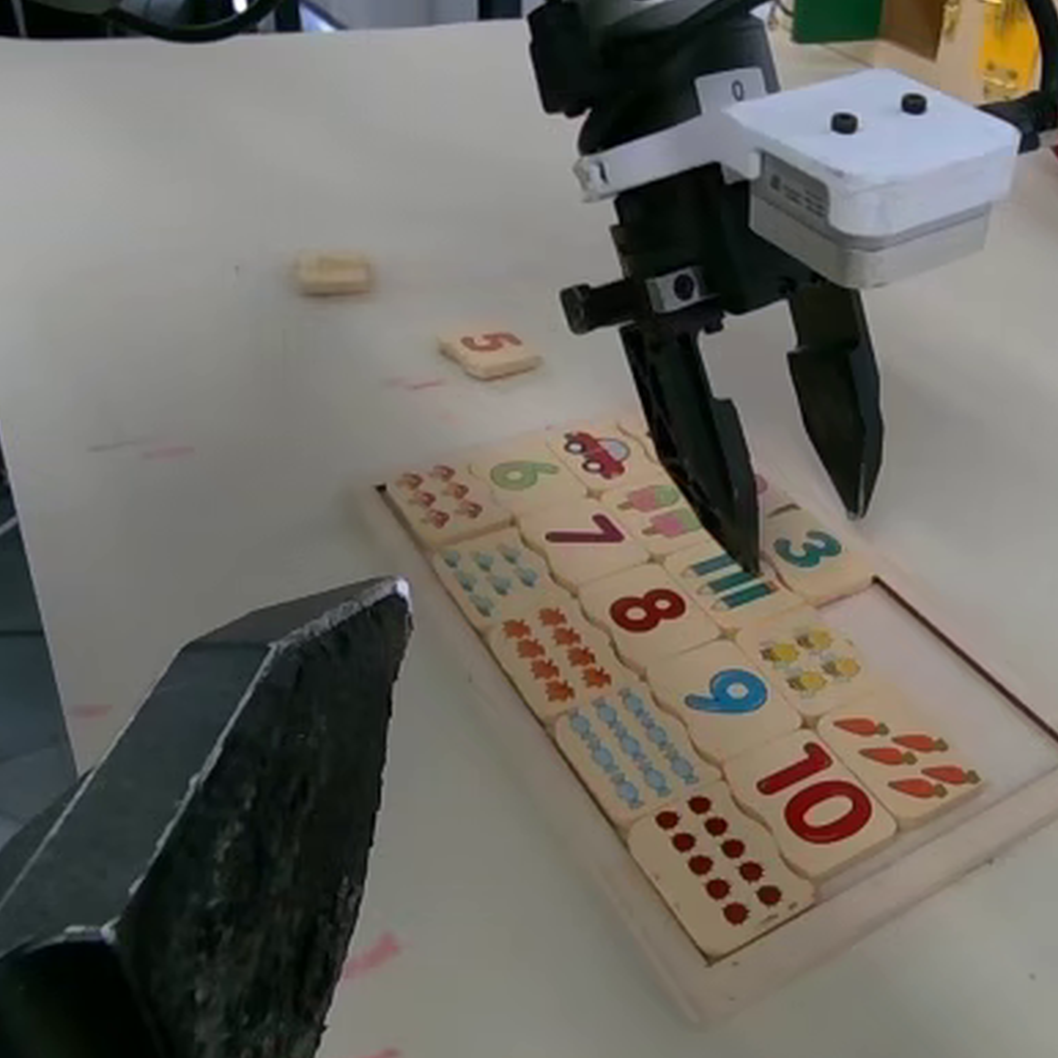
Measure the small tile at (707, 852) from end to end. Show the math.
Real size: about 3.4 cm
Opposite edges: (675, 807), (765, 931)
Size in pixels = sqrt((765 - 675)^2 + (931 - 807)^2) = 153 px
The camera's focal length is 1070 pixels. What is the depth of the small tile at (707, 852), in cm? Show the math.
Distance = focal length * real size / size in pixels = 1070 * 3.4 / 153 = 23.8 cm
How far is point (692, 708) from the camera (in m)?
0.267
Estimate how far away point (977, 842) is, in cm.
24.3
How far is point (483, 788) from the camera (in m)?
0.247
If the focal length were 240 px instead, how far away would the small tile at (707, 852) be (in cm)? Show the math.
Distance = focal length * real size / size in pixels = 240 * 3.4 / 153 = 5.3 cm
